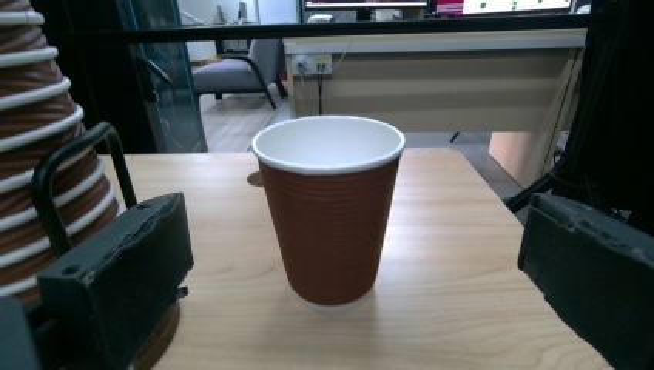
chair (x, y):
(x=239, y=74)
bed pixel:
no bed in this image
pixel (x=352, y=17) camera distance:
6 feet
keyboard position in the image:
not in frame
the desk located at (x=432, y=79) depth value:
5 feet
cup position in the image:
(x=332, y=208)
